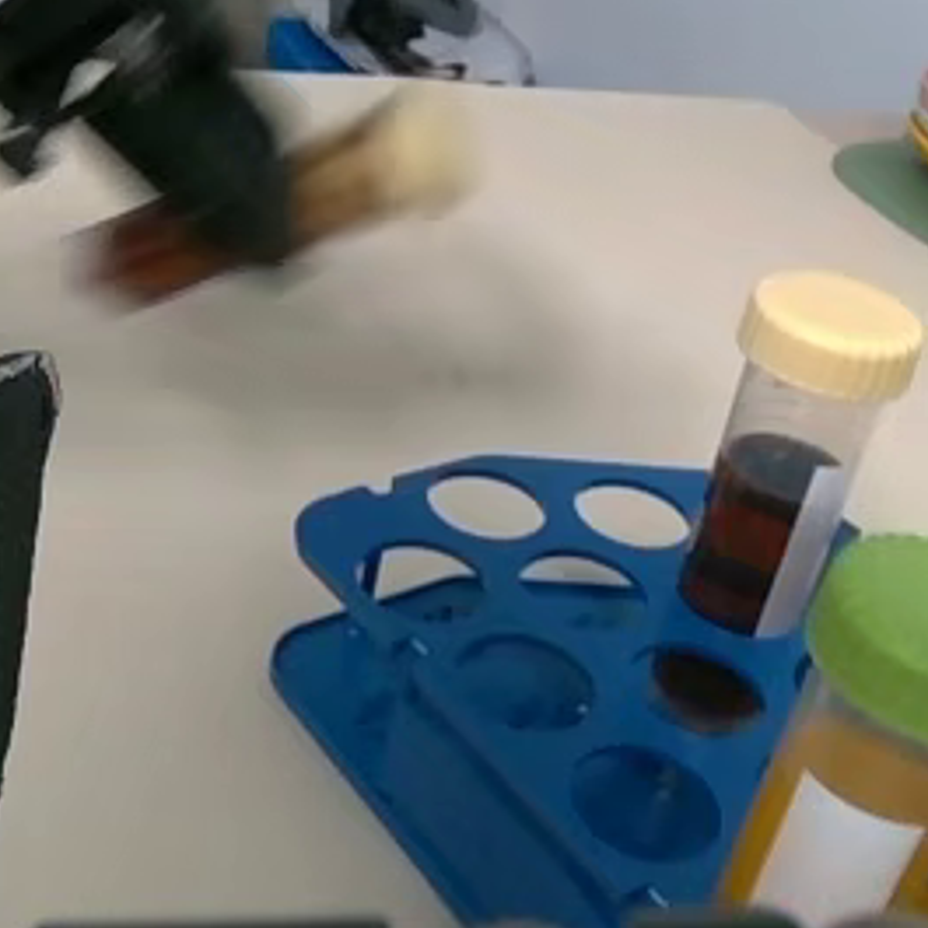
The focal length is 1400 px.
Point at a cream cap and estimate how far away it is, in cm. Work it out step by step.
Pixel: (828, 334)
Edge pixels: (746, 307), (915, 363)
Size in pixels = sqrt((915 - 746)^2 + (363 - 307)^2) = 178 px
True size ≈ 3.2 cm
Distance from the camera = focal length * true size / size in pixels = 1400 * 3.2 / 178 = 25.2 cm
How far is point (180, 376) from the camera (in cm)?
42.5
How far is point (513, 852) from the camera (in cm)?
25.1
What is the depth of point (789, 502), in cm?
27.3
